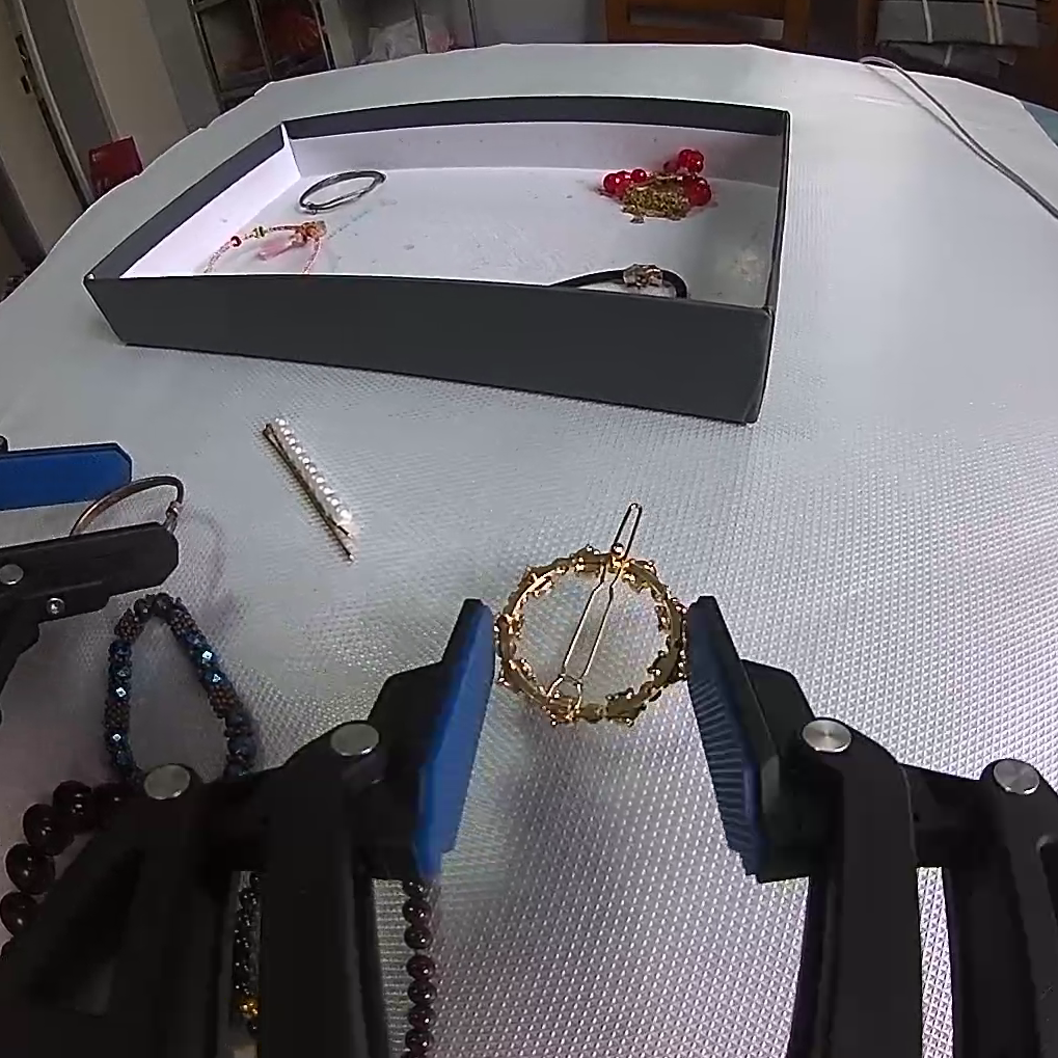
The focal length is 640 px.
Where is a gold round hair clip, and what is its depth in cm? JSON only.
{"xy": [566, 703], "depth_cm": 12.1}
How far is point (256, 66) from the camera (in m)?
1.928
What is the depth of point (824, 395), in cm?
19.0
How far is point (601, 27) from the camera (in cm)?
111.7
